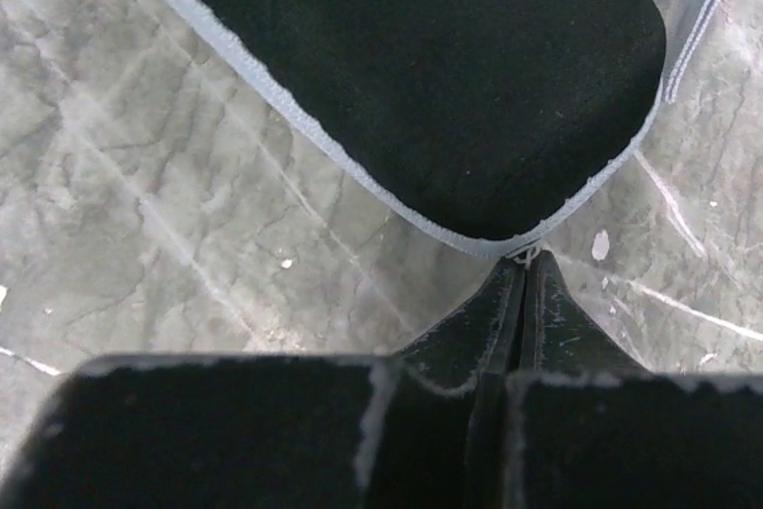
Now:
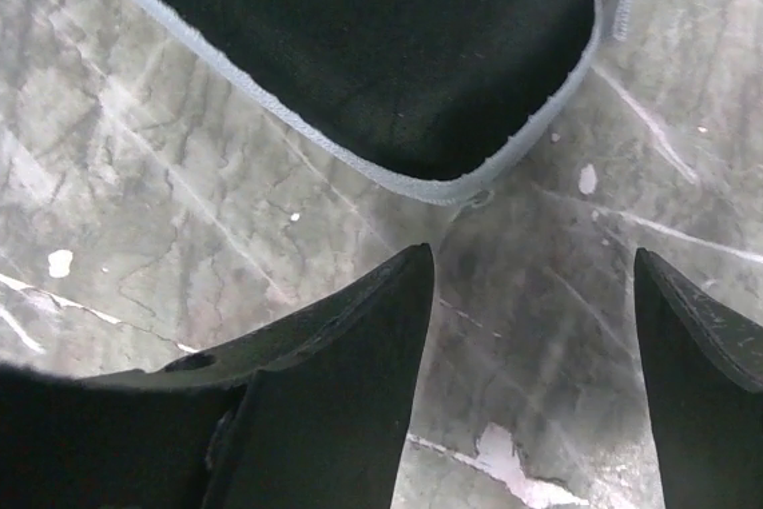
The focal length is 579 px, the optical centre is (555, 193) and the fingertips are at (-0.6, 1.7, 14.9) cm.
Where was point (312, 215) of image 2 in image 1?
[306, 263]
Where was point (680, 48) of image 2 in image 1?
[699, 120]
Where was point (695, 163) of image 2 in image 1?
[704, 237]
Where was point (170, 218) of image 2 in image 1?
[137, 255]
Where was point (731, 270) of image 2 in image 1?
[729, 345]
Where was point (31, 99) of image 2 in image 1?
out of view
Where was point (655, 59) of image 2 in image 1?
[675, 129]
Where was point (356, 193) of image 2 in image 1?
[358, 242]
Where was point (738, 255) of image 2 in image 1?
[736, 331]
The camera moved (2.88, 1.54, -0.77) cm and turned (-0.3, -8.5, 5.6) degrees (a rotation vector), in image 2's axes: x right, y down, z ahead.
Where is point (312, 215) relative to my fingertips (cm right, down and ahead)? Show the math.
Same point in image 1: (306, 263)
Lens distortion: small
Corrected for the turn = (306, 263) rotated by (0.3, 8.5, -5.6) degrees = (410, 275)
Shift in x = 410 - 312 = 98 px
Pixels from centre = 410 - 555 = -145 px
Depth = (focal length * move right - pixels from centre * move ahead) / shift = (579 * 2.88 - (-145) * (-0.77)) / 98 = (1667.52 - 111.65) / 98 = 1555.87 / 98 = 15.9 cm
Right of the camera = (x - centre x) * depth / focal length = (312 - 555) * 15.9 / 579 = -6.7 cm
Down from the camera = (y - centre y) * depth / focal length = (215 - 193) * 15.9 / 579 = 0.6 cm
Offset = (right, down, depth) - fingertips = (-6.7, 0.6, 15.9) - (-0.6, 1.7, 14.9) = (-6.1, -1.1, 1.0) cm
Between the fingers? no
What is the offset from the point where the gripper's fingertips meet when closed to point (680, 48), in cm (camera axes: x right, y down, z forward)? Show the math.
Same point in image 1: (699, 120)
Lens distortion: small
Corrected for the turn = (699, 120) rotated by (0.3, 8.5, -5.6) degrees = (786, 95)
Shift in x = 786 - 680 = 106 px
Pixels from centre = 786 - 555 = 231 px
Depth = (focal length * move right - pixels from centre * move ahead) / shift = (579 * 2.88 - 231 * (-0.77)) / 106 = (1667.52 - (-177.87)) / 106 = 1845.39 / 106 = 17.4 cm
Right of the camera = (x - centre x) * depth / focal length = (680 - 555) * 17.4 / 579 = 3.8 cm
Down from the camera = (y - centre y) * depth / focal length = (48 - 193) * 17.4 / 579 = -4.4 cm
Offset = (right, down, depth) - fingertips = (3.8, -4.4, 17.4) - (-0.6, 1.7, 14.9) = (4.4, -6.1, 2.5) cm
Between the fingers? no
